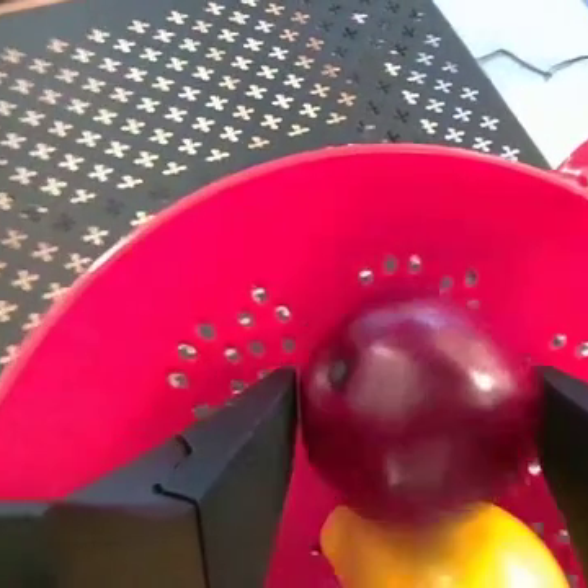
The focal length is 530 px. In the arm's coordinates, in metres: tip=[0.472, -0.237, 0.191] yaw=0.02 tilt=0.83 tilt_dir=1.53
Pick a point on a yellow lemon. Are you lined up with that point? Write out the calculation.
Yellow lemon: pixel (435, 552)
Where the gripper would land if lowered vertically: (424, 386)
Error right in the picture ~ 0.003 m
Error up in the picture ~ -0.031 m
Picture right, in the arm's axes = (cos(yaw), sin(yaw)) = (cos(0.02), sin(0.02)) = (1.000, 0.020)
Picture up, in the arm's axes = (-sin(yaw), cos(yaw)) = (-0.020, 1.000)
Move = error right * picture right + error up * picture up = 0.003 * (1.000, 0.020) + (-0.031) * (-0.020, 1.000) = (0.004, -0.031) m
New position = tip + move = (0.472, -0.237) + (0.004, -0.031) = (0.476, -0.268) m
Distance to move = sqrt(0.004**2 + (-0.031)**2) = 0.031 m
Lined up (within 0.02 m)? 0.031 >= 0.02, so no
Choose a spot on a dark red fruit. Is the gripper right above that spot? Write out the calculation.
Dark red fruit: pixel (422, 410)
Where the gripper would land if lowered vertically: (424, 386)
Error right in the picture ~ -0.002 m
Error up in the picture ~ -0.008 m
Picture right, in the arm's axes = (cos(yaw), sin(yaw)) = (cos(0.02), sin(0.02)) = (1.000, 0.020)
Picture up, in the arm's axes = (-sin(yaw), cos(yaw)) = (-0.020, 1.000)
Move = error right * picture right + error up * picture up = -0.002 * (1.000, 0.020) + (-0.008) * (-0.020, 1.000) = (-0.002, -0.008) m
New position = tip + move = (0.472, -0.237) + (-0.002, -0.008) = (0.470, -0.245) m
Distance to move = sqrt((-0.002)**2 + (-0.008)**2) = 0.008 m
Lined up (within 0.02 m)? 0.008 < 0.02, so yes
